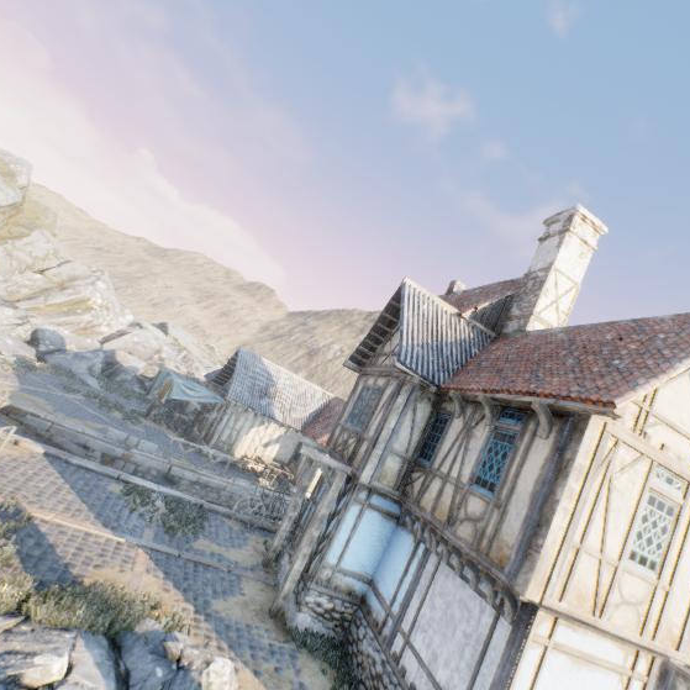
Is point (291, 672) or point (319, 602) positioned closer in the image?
point (291, 672)

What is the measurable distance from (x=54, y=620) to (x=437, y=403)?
8.68m

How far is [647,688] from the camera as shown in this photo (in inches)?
255

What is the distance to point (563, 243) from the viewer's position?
12660mm

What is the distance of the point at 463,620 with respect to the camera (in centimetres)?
710

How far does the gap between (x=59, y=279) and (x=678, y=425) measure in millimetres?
38830

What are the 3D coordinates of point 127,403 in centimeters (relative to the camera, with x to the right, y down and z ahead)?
(-1411, 387, 2640)

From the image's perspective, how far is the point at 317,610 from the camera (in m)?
9.77

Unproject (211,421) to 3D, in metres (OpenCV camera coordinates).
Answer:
(-7.77, 4.57, 23.53)

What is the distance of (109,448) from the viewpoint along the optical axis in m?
16.8

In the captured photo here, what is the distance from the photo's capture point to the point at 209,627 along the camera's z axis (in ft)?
27.6

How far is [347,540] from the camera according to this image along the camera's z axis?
10.3 metres

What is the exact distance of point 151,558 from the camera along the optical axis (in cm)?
1000

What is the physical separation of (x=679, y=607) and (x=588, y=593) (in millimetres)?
2166

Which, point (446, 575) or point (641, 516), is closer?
point (641, 516)

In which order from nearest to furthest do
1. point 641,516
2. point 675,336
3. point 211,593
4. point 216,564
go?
point 641,516 → point 675,336 → point 211,593 → point 216,564

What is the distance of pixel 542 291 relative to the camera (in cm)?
1228

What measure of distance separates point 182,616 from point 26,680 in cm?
292

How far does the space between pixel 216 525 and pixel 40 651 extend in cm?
821

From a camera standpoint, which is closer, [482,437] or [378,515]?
[482,437]

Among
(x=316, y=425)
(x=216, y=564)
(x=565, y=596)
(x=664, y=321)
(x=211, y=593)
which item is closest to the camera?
(x=565, y=596)

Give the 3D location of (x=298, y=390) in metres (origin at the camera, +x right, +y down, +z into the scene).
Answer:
(-3.09, 3.17, 26.89)

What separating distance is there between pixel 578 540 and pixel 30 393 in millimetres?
22185
